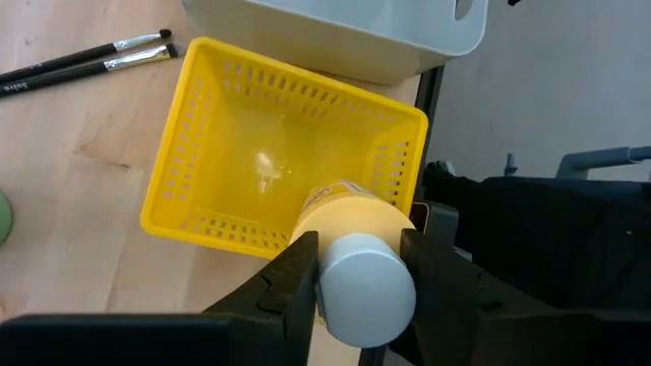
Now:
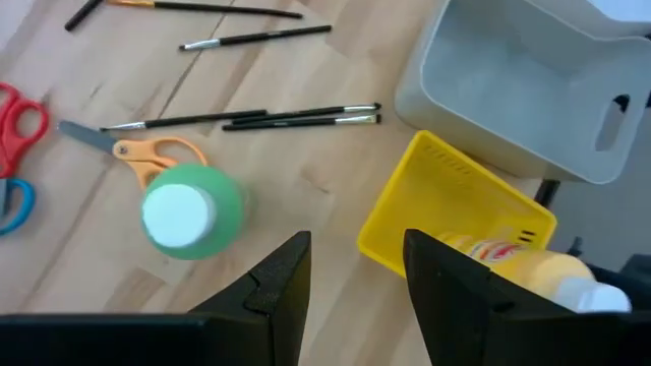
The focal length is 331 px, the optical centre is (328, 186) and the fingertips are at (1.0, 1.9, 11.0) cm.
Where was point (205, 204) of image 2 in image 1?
out of view
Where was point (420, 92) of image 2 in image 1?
out of view
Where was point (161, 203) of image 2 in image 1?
out of view
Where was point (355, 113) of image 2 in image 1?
[133, 49]
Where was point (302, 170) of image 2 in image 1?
[77, 144]
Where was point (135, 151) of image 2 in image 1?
out of view
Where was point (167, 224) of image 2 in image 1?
out of view
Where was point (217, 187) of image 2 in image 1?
out of view
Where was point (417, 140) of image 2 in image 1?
[193, 55]
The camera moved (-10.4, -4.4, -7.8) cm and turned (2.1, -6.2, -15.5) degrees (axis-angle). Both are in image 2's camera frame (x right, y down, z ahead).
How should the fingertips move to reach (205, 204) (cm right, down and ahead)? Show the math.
Match in image 1: out of view, so can't triangulate
Depth by eye ≈ 14.0 cm
Right of the camera = (x − centre x) × depth / focal length = (205 − 328) × 14.0 / 331 = -5.2 cm
Down from the camera = (y − centre y) × depth / focal length = (204 − 186) × 14.0 / 331 = 0.8 cm
Offset = (right, down, depth) − fingertips = (-5.2, 0.8, 14.0) − (1.0, 1.9, 11.0) = (-6.2, -1.1, 3.0) cm
Would closing now pinch that exact spot? no
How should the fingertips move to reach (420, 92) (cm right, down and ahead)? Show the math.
Match in image 1: out of view, so can't triangulate
Depth by eye ≈ 25.0 cm
Right of the camera = (x − centre x) × depth / focal length = (420 − 328) × 25.0 / 331 = 6.9 cm
Down from the camera = (y − centre y) × depth / focal length = (92 − 186) × 25.0 / 331 = -7.1 cm
Offset = (right, down, depth) − fingertips = (6.9, -7.1, 25.0) − (1.0, 1.9, 11.0) = (5.9, -9.0, 14.0) cm
Would closing now pinch that exact spot? no
